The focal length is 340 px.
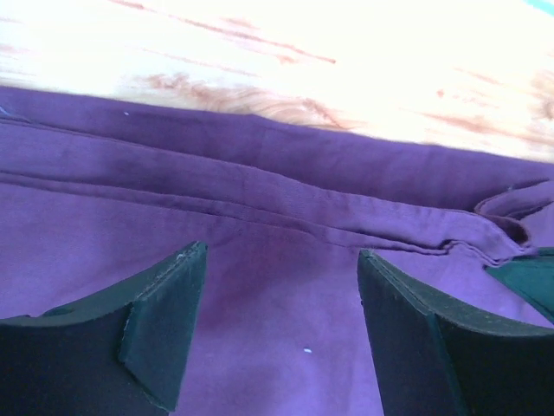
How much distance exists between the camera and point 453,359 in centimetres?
6.6

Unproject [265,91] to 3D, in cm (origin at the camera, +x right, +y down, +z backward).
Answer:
(-1.1, -7.6, -21.5)

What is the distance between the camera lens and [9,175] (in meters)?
0.166

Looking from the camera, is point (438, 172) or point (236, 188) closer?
point (236, 188)

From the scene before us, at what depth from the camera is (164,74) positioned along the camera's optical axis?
0.626 ft

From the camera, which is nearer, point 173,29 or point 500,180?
point 173,29

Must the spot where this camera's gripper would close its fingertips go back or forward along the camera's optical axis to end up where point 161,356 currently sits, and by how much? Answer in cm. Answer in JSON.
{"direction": "back", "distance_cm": 5.1}

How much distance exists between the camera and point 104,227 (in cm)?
17.9

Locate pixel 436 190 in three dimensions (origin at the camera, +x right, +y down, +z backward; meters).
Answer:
(0.130, -0.018, -0.283)

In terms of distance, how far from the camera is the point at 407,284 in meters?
0.099

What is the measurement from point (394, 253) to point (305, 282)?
0.061 m

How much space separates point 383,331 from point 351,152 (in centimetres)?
15.9

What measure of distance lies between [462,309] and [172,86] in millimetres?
182

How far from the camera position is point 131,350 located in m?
0.079

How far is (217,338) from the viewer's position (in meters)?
0.198

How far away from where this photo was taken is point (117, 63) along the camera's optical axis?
0.593ft

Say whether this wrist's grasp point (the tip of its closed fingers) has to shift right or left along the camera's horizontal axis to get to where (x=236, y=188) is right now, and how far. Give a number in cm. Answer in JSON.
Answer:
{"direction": "left", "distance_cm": 2.6}

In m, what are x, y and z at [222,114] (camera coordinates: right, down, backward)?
(-0.036, -0.058, -0.205)

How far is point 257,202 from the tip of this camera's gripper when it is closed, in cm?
6.3

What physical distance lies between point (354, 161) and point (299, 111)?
2.17 inches

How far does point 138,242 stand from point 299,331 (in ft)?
0.366

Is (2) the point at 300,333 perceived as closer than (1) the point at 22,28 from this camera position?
No

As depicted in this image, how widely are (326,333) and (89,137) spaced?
0.182 meters

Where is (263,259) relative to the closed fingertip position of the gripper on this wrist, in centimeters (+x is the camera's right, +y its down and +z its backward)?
(-1.1, 1.1, -5.7)

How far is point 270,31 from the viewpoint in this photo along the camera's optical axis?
0.213 metres

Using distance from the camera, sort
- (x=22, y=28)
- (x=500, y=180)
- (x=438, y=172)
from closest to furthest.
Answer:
(x=22, y=28) < (x=438, y=172) < (x=500, y=180)

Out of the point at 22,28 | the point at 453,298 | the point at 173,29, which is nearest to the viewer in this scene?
the point at 453,298
